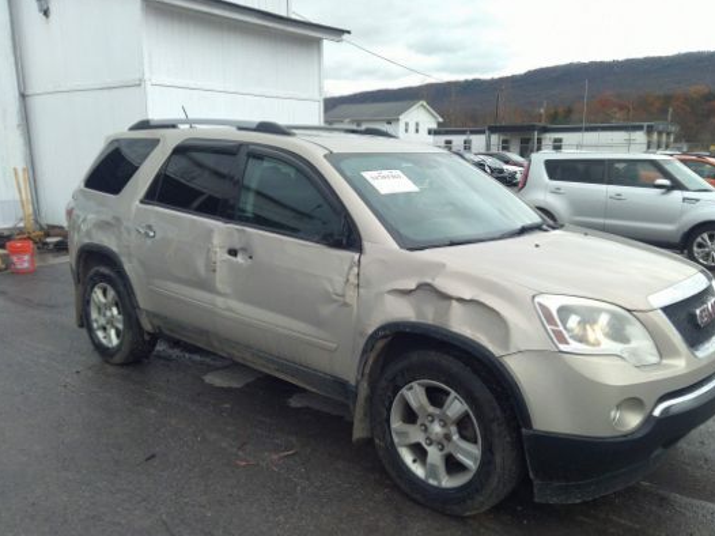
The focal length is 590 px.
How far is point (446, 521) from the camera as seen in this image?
2778 millimetres

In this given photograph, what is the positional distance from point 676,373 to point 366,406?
1.48m

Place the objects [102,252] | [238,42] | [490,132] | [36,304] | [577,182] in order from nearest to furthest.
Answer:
[102,252] < [36,304] < [577,182] < [238,42] < [490,132]

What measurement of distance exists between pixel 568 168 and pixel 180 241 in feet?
26.0

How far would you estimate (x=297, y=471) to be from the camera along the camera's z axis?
10.6ft

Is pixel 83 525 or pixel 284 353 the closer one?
pixel 83 525

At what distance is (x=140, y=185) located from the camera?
4446 millimetres

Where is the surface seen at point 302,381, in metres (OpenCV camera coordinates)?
(-0.32, 0.66, 3.43)

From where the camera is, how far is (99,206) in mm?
4762

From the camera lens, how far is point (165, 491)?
307 centimetres

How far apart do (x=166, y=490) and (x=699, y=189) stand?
9.03m

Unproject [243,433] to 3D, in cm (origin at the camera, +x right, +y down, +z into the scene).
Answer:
(-70, 103, 369)

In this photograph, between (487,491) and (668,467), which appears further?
(668,467)

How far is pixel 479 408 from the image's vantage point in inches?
103

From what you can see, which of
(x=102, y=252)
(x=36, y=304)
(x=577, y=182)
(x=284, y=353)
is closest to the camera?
(x=284, y=353)

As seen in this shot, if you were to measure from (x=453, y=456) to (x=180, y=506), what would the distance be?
137cm

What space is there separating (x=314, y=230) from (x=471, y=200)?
3.50 feet

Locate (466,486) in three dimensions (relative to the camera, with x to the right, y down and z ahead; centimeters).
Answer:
(51, 102, 272)

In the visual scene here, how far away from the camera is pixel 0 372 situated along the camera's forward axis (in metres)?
4.81

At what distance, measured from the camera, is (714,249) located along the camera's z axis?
29.0 ft

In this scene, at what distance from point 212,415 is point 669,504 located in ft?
9.02

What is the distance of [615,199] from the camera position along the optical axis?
9.48 m
